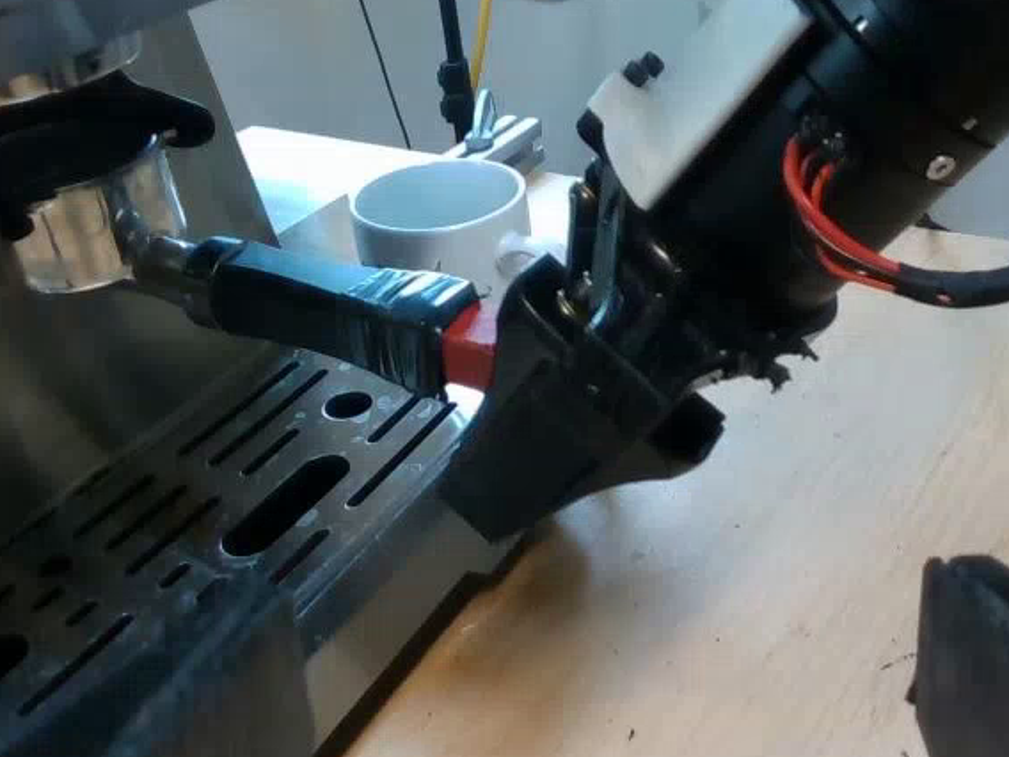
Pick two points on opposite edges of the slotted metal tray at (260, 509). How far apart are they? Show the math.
Physical span ≈ 16.5 cm
Opposite edges: (19, 528), (502, 557)
Span in the image = √((502 − 19)² + (557 − 528)²) = 484 px
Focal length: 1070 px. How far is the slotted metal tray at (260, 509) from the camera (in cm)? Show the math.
Distance = focal length × physical span ÷ span in the image = 1070 × 16.5 ÷ 484 = 36.5 cm
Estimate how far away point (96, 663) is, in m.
0.319
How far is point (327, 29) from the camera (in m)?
1.358
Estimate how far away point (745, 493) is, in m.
0.445
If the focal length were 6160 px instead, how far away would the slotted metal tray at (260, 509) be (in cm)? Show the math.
Distance = focal length × physical span ÷ span in the image = 6160 × 16.5 ÷ 484 = 210.0 cm
